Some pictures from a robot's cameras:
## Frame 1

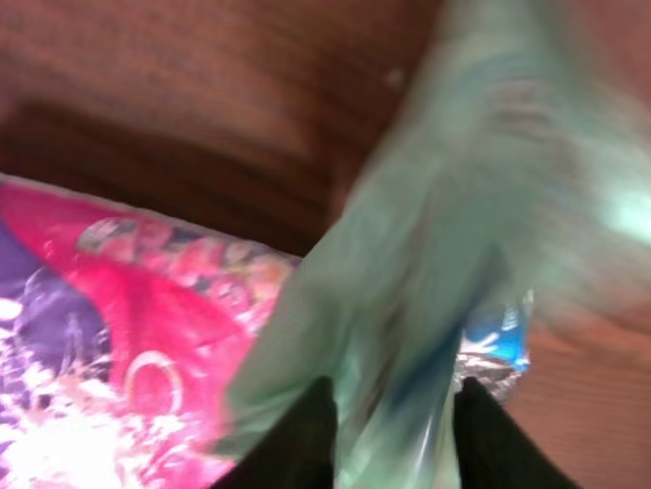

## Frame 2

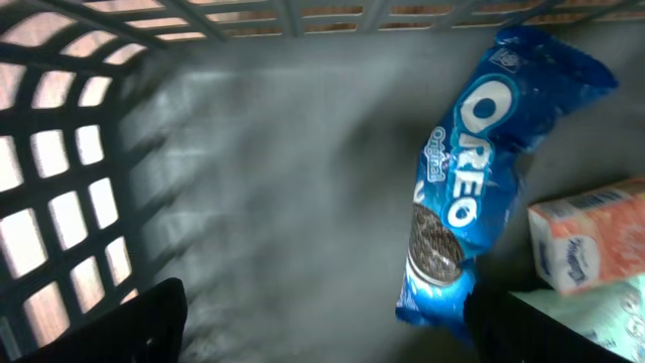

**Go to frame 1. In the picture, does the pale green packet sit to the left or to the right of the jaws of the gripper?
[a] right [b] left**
[a]

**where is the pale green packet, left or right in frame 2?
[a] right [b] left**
[a]

